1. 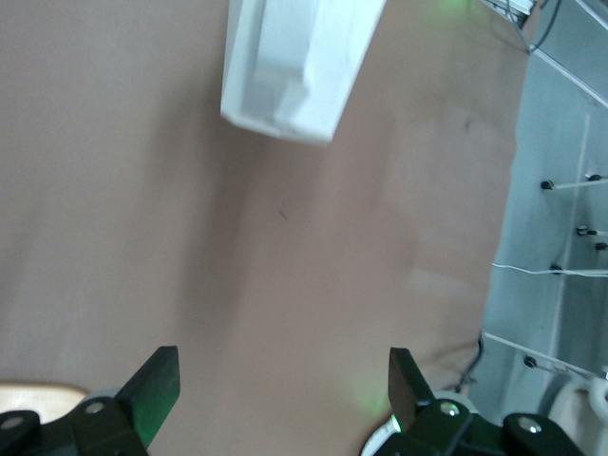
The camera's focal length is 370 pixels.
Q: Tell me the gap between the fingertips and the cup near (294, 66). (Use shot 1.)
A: 13.5 cm
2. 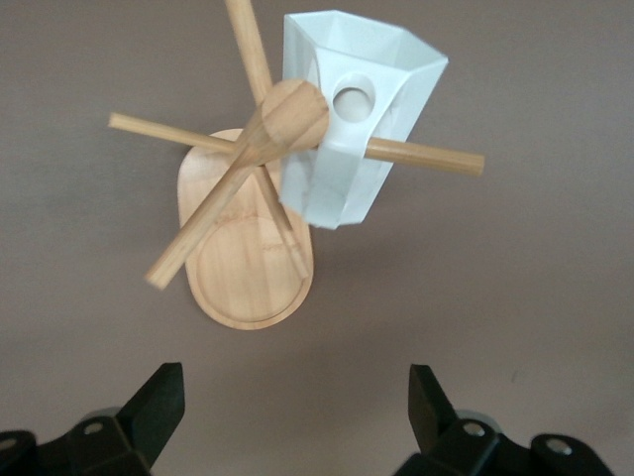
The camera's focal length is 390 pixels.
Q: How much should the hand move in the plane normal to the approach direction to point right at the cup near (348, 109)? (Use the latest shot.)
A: Right by 2.2 cm, then up by 11.7 cm
